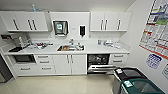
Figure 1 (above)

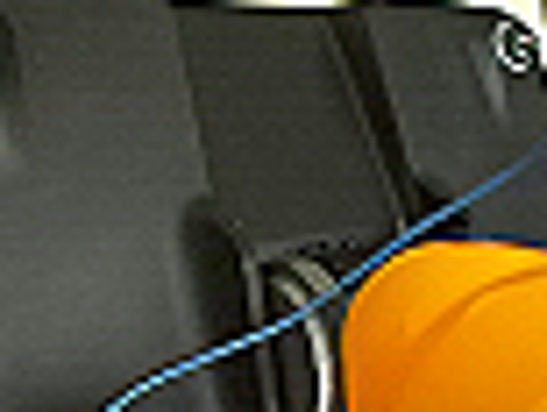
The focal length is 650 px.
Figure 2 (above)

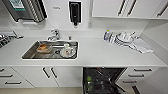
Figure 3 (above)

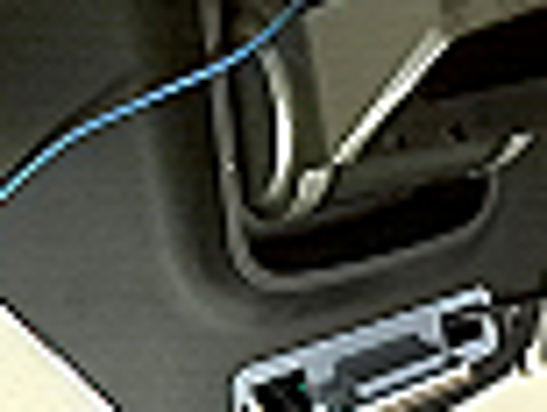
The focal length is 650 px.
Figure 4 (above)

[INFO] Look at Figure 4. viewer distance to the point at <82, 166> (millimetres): 355
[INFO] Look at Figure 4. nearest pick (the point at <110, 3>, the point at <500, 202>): point at <110, 3>
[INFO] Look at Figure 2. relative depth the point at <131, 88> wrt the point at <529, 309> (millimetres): 316
